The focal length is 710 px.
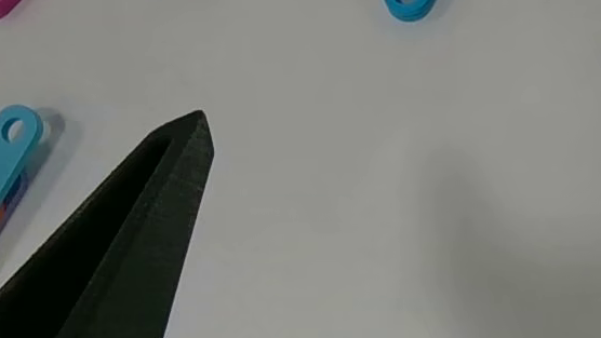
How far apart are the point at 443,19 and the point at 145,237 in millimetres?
182

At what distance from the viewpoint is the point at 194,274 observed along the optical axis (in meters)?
0.257

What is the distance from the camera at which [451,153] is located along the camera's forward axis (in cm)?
23.8

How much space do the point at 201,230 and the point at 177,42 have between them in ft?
0.254

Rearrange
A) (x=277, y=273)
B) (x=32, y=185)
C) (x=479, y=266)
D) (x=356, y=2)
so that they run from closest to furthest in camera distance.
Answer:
(x=479, y=266) → (x=277, y=273) → (x=356, y=2) → (x=32, y=185)

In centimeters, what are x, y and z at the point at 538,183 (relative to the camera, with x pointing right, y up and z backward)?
(7.9, -0.5, -22.6)

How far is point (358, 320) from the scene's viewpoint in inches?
9.17

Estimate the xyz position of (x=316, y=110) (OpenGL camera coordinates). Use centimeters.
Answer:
(0.7, 2.1, -26.0)

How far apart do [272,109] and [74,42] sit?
3.69 inches

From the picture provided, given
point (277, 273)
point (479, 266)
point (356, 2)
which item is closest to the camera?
point (479, 266)

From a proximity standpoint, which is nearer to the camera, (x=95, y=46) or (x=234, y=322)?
(x=234, y=322)

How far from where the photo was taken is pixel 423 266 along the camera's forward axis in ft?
0.758

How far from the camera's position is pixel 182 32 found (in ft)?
0.948

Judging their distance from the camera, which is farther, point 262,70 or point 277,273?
point 262,70

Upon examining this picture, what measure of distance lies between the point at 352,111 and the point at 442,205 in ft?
0.159

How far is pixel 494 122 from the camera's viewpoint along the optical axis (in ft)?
0.776

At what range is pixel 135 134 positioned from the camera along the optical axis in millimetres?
282

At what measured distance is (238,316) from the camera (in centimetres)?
24.7

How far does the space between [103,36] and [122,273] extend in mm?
225

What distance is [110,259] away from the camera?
0.307 feet

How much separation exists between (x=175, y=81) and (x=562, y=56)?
0.146 metres

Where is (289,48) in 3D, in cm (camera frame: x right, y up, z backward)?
(-0.3, 4.6, -27.1)

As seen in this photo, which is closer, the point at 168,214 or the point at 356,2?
the point at 168,214
